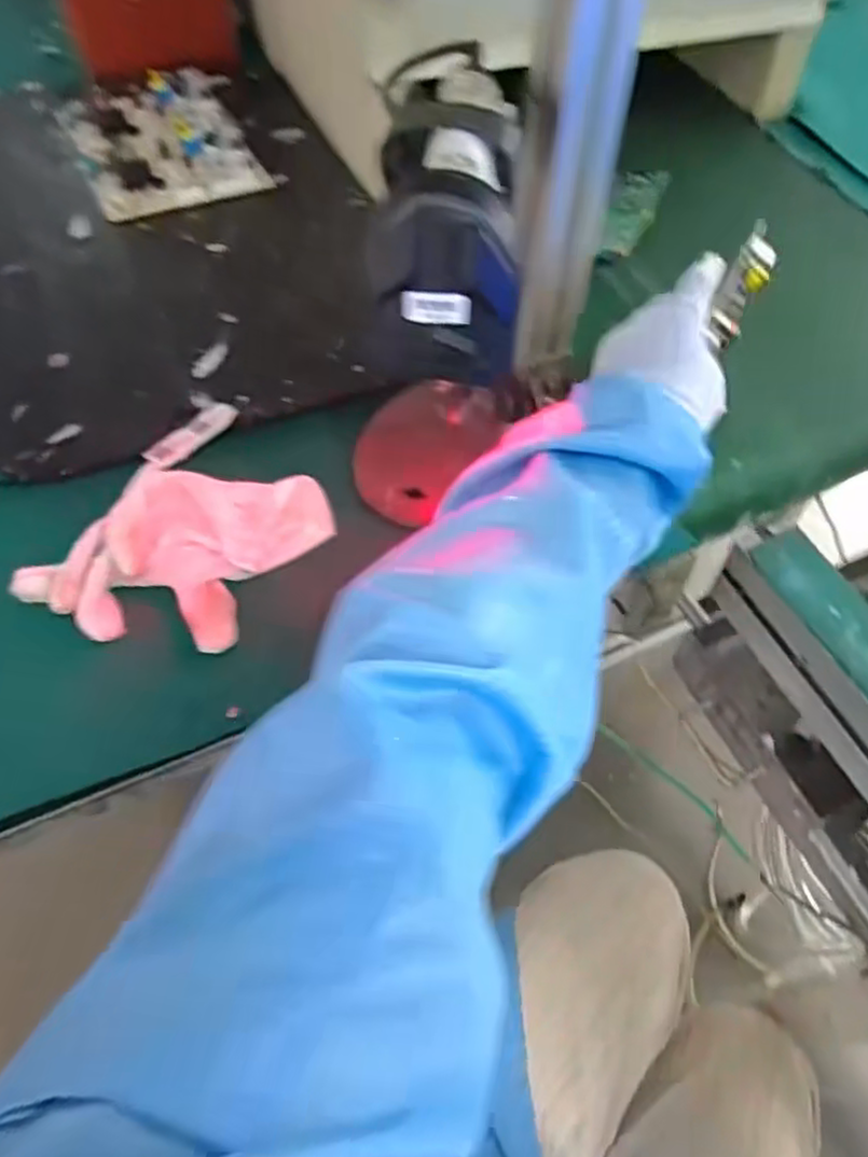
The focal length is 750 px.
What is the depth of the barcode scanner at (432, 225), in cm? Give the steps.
Opposite edges: (459, 67), (455, 381)
Actual size ~ 14.7 cm
Apparent size = sqrt((459 - 455)**2 + (381 - 67)**2) = 314 px
Distance from the camera = focal length * actual size / apparent size = 750 * 14.7 / 314 = 35.1 cm
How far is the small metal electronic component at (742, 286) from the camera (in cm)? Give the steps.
Opposite edges: (762, 219), (719, 353)
Actual size ~ 9.6 cm
Apparent size = sqrt((762 - 719)**2 + (353 - 219)**2) = 141 px
Distance from the camera = focal length * actual size / apparent size = 750 * 9.6 / 141 = 51.1 cm
